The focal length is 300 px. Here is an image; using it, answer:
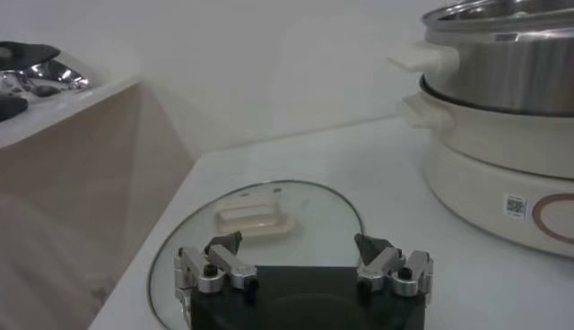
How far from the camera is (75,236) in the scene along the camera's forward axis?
0.858 metres

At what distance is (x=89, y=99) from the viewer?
1.602 feet

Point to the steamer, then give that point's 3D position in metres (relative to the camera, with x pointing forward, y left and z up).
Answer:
[502, 108], at (0.242, -0.177, 0.048)

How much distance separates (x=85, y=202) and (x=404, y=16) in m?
0.892

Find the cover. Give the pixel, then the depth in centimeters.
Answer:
(264, 235), 39.5 centimeters

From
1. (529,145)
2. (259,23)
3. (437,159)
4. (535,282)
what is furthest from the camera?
(259,23)

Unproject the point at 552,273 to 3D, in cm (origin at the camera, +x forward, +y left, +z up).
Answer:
(26.6, -24.1, -9.7)

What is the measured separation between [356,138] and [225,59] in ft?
1.024

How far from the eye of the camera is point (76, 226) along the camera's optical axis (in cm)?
83.8

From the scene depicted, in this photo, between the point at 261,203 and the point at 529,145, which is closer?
the point at 529,145

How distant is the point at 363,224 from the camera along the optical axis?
14.84 inches

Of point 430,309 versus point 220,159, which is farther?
point 220,159

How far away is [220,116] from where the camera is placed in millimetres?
663

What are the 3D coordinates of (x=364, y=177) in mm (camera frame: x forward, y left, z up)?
(472, -122, -18)

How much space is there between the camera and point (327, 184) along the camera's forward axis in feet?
1.562

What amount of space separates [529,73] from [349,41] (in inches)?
15.98

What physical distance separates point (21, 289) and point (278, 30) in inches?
46.72

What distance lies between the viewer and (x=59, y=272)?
3.082 feet

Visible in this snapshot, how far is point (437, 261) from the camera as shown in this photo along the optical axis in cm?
30.5
